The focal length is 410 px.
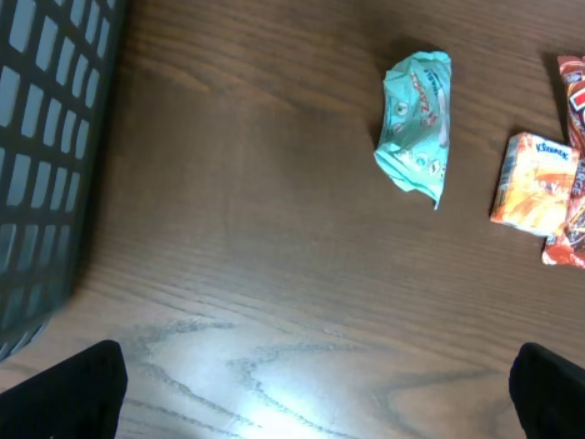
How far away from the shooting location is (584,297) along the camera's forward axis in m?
0.336

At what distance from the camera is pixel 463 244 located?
0.336m

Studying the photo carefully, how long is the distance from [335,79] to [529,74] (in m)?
0.172

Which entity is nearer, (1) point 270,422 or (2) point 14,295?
(2) point 14,295

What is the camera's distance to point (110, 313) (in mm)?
328

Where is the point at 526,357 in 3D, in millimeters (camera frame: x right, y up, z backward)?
(52, -30, -86)

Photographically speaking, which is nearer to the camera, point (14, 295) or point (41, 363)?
point (14, 295)

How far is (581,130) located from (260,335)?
305 millimetres

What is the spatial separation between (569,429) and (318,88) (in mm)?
307

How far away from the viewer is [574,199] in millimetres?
310

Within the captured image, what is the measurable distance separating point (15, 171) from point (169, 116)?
0.478 ft

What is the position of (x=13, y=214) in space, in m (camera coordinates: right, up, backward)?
(-0.142, 0.003, -0.213)

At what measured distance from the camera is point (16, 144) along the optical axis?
205mm

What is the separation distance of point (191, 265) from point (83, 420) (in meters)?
0.248

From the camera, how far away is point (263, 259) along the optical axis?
332 mm

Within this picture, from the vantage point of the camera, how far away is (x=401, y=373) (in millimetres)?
331

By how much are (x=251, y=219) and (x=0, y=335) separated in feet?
0.578

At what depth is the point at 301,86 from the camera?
33.9cm

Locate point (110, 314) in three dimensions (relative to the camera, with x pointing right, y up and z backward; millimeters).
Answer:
(-143, -75, -328)

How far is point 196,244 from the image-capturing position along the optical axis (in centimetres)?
33.2

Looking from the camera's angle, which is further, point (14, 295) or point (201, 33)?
point (201, 33)
